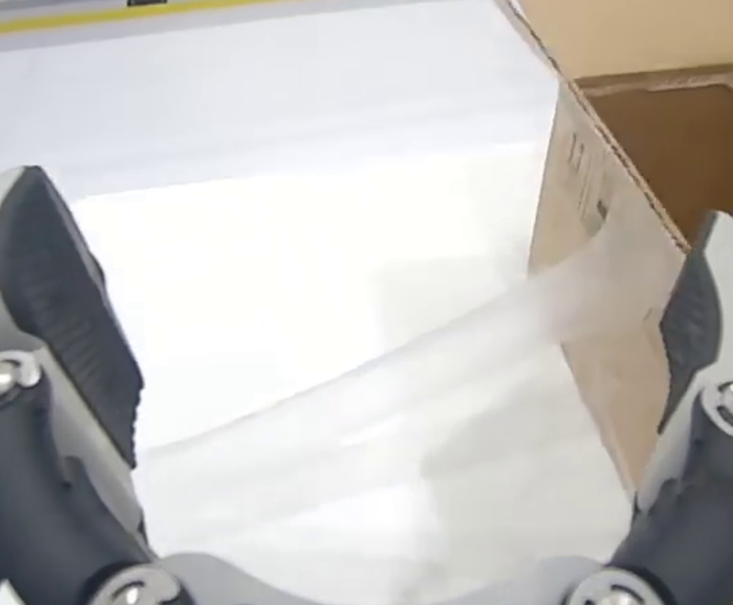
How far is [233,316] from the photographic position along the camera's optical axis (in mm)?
459

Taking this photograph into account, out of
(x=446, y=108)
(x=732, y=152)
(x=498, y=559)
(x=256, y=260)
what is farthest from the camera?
(x=446, y=108)

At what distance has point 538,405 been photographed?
1.343 feet

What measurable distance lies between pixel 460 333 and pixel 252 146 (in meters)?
1.262

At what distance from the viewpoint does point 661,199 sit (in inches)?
16.93

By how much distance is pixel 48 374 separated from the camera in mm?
84

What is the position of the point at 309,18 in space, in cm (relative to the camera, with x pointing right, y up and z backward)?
(-19.2, 94.4, -204.4)

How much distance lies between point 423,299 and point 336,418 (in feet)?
0.361

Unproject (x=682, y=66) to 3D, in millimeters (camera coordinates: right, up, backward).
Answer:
(188, 138, -361)

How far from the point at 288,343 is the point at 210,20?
191.6 centimetres

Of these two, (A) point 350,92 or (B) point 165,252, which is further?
(A) point 350,92

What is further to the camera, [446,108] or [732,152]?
[446,108]

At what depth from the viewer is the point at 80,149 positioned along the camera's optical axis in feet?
5.204

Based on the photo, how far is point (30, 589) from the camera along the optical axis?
70 mm

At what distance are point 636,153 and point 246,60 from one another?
5.566 feet

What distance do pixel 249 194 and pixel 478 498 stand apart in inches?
11.93

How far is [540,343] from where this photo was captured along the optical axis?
43.6 cm

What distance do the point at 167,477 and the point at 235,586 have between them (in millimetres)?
338

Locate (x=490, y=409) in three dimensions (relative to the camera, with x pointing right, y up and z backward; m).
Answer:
(0.076, -0.064, -0.408)

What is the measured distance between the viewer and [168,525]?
367 mm

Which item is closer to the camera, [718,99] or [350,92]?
[718,99]

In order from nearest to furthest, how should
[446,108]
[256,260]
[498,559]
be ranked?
[498,559] < [256,260] < [446,108]

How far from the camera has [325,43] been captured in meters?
1.921
